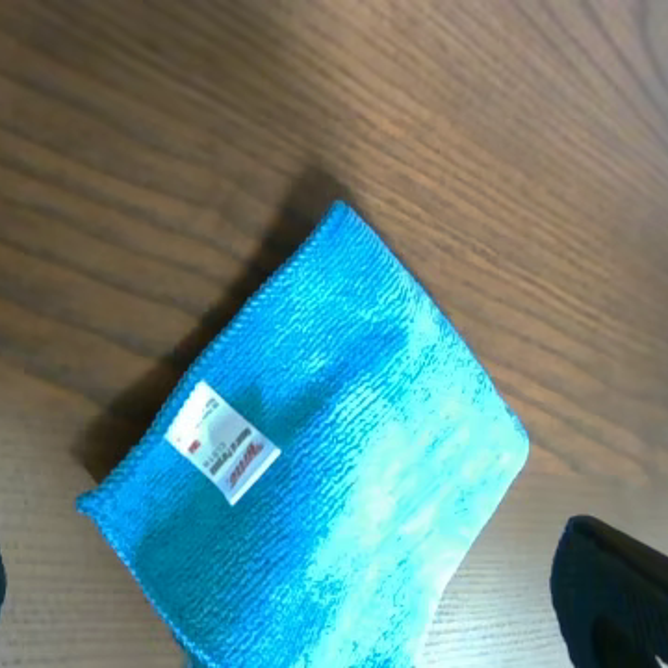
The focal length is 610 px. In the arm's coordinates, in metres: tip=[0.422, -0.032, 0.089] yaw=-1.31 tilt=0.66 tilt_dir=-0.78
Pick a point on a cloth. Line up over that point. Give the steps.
Cloth: at (318, 466)
Where the gripper would land: (74, 410)
Gap right in the picture ≈ 0.056 m
Gap up in the picture ≈ -0.014 m
Picture right, in the arm's axes = (cos(yaw), sin(yaw)) = (cos(-1.31), sin(-1.31)) = (0.258, -0.966)
Picture up, in the arm's axes = (-sin(yaw), cos(yaw)) = (0.966, 0.258)
Move = gap right × picture right + gap up × picture up = 0.056 × (0.258, -0.966) + (-0.014) × (0.966, 0.258) = (0.001, -0.058) m
Goal = tip + move = (0.422, -0.032) + (0.001, -0.058) = (0.423, -0.090) m
Length of the move = √(0.001² + (-0.058)²) = 0.058 m
Lined up before moving (within 0.02 m)? 0.058 ≥ 0.02, so no
